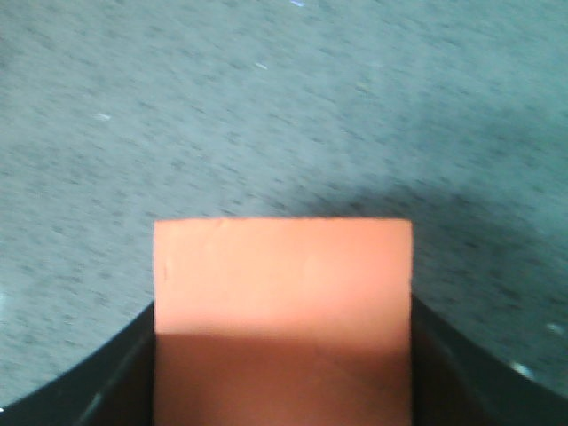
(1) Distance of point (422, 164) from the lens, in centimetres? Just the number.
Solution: 20.5
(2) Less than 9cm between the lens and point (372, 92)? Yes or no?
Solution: no
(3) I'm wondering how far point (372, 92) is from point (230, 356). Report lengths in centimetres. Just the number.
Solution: 15.9
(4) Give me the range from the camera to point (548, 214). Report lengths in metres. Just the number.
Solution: 0.191
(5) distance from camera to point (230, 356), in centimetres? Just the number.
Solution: 9.4
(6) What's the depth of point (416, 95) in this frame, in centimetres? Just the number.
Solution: 21.1
